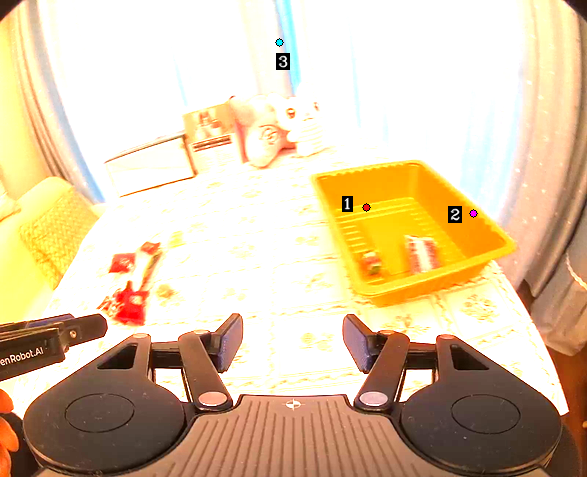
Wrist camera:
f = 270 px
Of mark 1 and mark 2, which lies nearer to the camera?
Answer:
mark 2
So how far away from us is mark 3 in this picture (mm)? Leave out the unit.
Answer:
649
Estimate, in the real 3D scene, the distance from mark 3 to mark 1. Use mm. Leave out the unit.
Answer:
612
